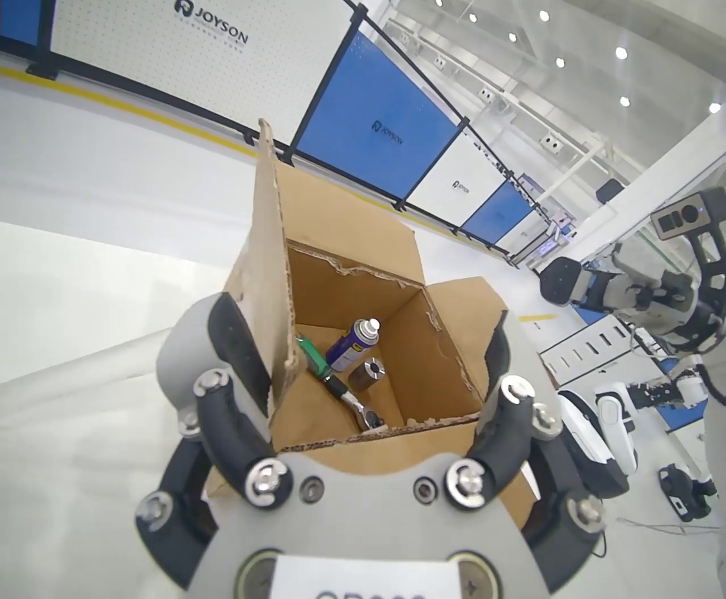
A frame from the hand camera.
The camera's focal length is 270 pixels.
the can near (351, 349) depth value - 41.0cm
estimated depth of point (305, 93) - 188.2cm
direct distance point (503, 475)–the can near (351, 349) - 35.1cm
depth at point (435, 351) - 45.0cm
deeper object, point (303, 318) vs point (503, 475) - point (303, 318)
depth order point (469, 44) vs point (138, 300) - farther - point (469, 44)
